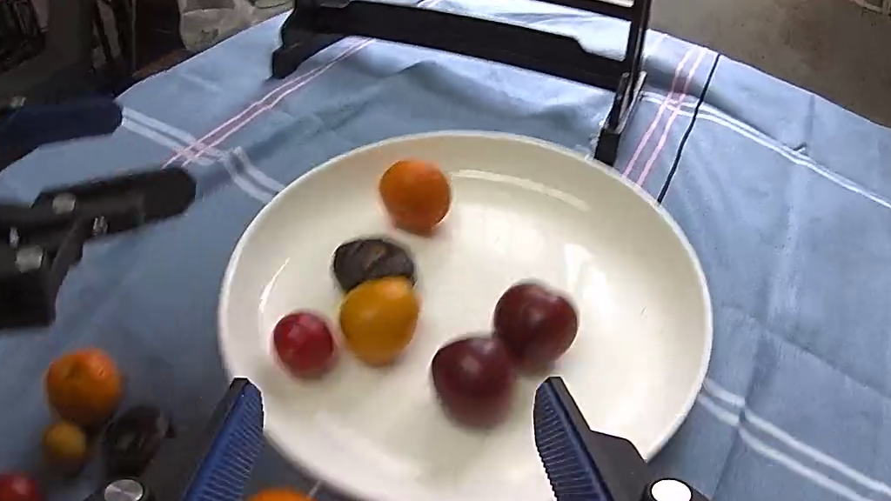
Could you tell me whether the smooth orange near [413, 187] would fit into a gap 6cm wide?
yes
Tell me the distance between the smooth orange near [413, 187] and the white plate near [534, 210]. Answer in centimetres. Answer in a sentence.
The smooth orange near [413, 187] and the white plate near [534, 210] are 8.2cm apart.
